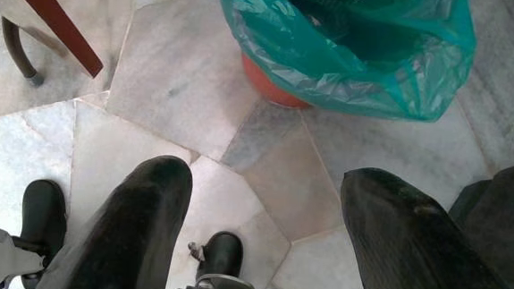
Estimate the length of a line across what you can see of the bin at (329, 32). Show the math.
Physical size ≈ 26.1 cm
Edge pixels: (231, 32), (474, 32)
Size in the image = 474 - 231 = 243 px
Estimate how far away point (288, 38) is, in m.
0.395
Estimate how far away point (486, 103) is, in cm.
68.0
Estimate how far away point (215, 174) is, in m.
0.651
